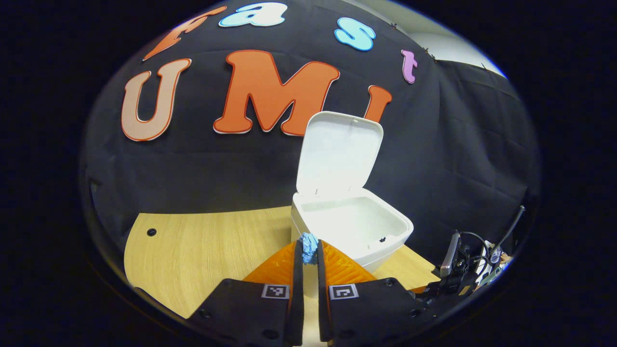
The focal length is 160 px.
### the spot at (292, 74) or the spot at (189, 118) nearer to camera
the spot at (189, 118)

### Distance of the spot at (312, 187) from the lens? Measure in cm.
roughly 31.7 cm

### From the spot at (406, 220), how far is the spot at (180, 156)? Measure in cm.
roughly 63.7 cm

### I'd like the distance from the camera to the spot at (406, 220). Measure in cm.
roughly 24.7 cm

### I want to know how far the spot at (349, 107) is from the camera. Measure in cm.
roughly 51.0 cm

